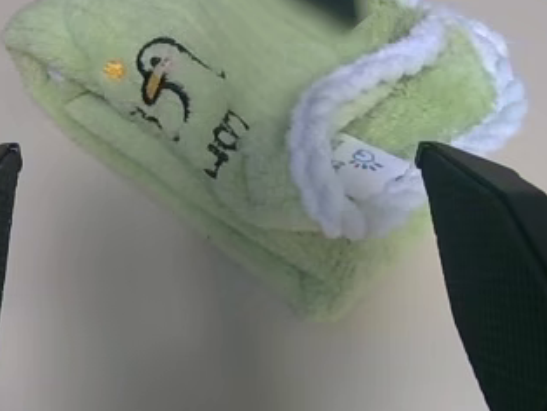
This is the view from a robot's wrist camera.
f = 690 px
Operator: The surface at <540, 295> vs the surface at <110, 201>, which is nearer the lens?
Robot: the surface at <540, 295>
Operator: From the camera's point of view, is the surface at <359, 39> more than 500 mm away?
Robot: no
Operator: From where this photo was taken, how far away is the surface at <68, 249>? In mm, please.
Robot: 234 mm
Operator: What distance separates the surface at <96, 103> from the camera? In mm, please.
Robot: 266 mm
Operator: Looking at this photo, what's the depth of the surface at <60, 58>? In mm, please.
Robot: 267 mm
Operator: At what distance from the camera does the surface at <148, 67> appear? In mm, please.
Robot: 262 mm
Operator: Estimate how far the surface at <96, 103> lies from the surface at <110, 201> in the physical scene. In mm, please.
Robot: 46 mm
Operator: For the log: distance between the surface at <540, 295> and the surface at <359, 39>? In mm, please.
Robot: 203 mm
